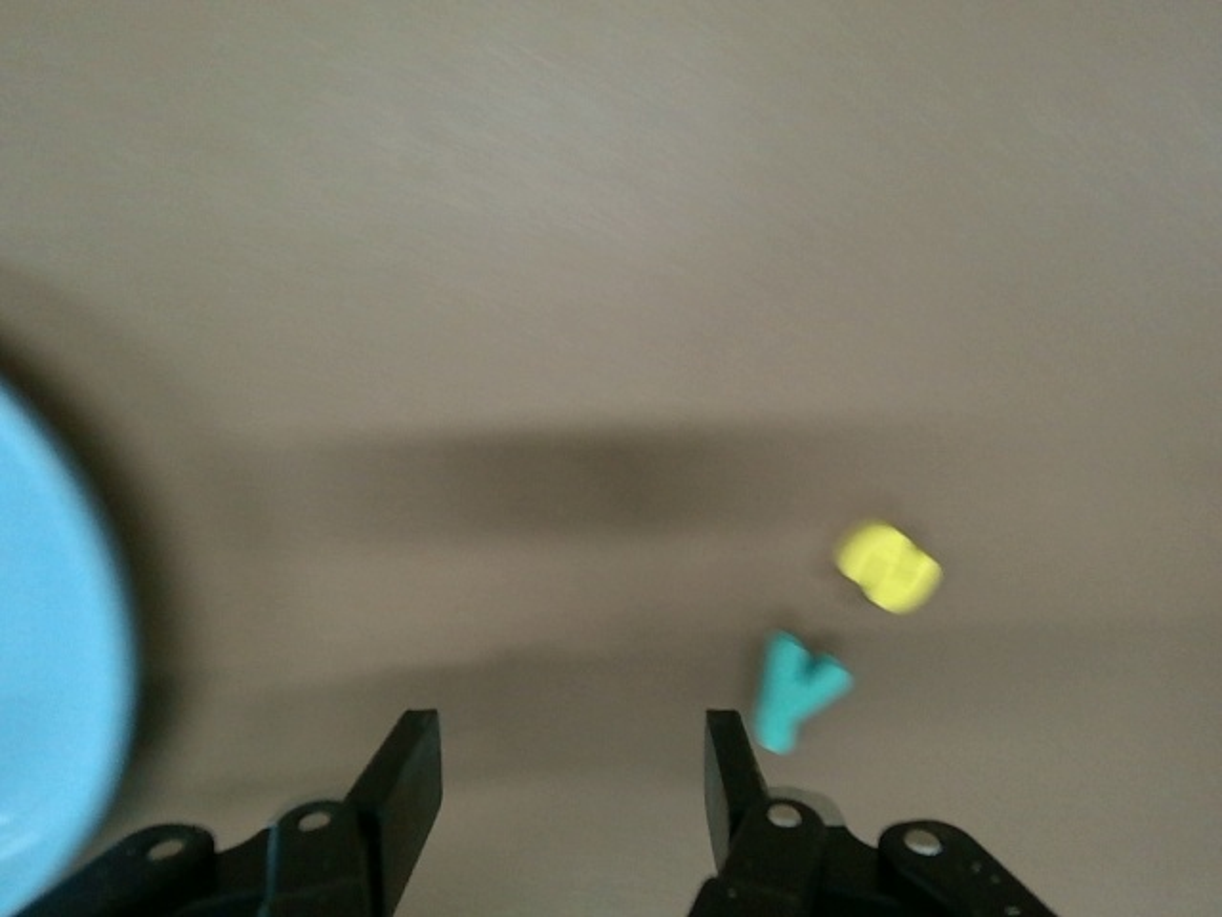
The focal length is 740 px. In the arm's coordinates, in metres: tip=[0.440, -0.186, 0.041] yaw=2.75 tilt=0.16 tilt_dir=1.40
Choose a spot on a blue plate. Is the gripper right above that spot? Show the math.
Blue plate: pixel (65, 610)
Where the gripper would land: (574, 639)
Gap right in the image ≈ -0.134 m
Gap up in the image ≈ 0.019 m
Image right, in the arm's axes = (cos(yaw), sin(yaw)) = (cos(2.75), sin(2.75)) = (-0.924, 0.382)
Image up, in the arm's axes = (-sin(yaw), cos(yaw)) = (-0.382, -0.924)
Move = gap right * image right + gap up * image up = -0.134 * (-0.924, 0.382) + 0.019 * (-0.382, -0.924) = (0.117, -0.069) m
Goal = tip + move = (0.440, -0.186) + (0.117, -0.069) = (0.557, -0.255) m
Distance to move = sqrt(0.117^2 + (-0.069)^2) = 0.136 m
Lined up (within 0.02 m)? 0.136 >= 0.02, so no
